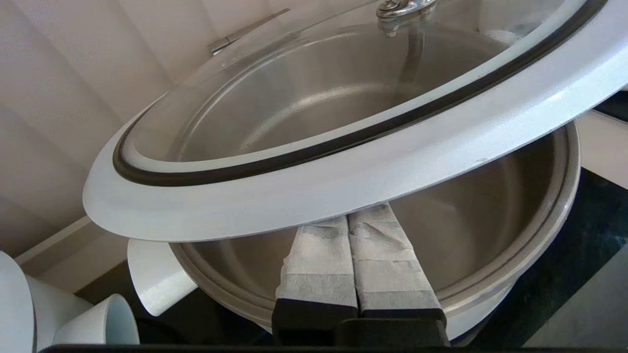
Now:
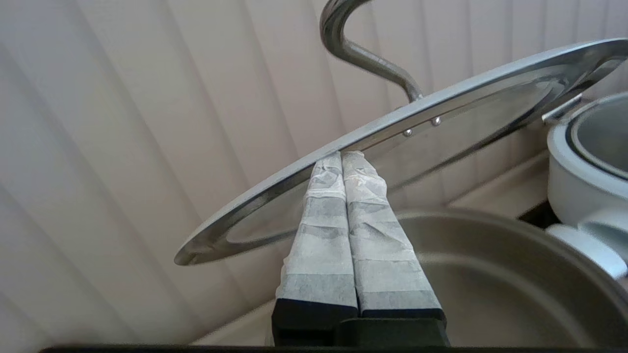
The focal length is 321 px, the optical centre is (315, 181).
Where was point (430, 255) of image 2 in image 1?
[352, 85]
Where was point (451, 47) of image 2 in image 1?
out of view
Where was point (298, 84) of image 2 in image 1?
out of view
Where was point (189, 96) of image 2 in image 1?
out of view
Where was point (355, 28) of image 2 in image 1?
out of view
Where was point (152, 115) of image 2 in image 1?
out of view
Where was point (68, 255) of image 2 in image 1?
out of view
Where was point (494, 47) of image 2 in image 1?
out of view
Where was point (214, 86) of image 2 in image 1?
out of view
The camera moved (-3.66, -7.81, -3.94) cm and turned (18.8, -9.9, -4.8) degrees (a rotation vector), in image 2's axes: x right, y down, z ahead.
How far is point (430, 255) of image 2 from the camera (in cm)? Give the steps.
Match in image 1: (352, 85)
Lens distortion: small
Corrected for the turn = (352, 85) rotated by (-18.8, 9.9, 4.8) degrees = (411, 197)
Disparity in y = 197 - 255 = -58 px
Pixels from centre = 197 - 181 = 16 px
Depth = (focal length · move down - pixels from centre · move ahead) / disparity = (321 · (-7.81) - 16 · (-3.94)) / (-58) = (-2507.01 - (-63.04)) / (-58) = -2443.97 / (-58) = 42.1 cm
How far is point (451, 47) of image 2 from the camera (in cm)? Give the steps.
Match in image 1: out of view, so can't triangulate
Estimated depth ≈ 41.8 cm
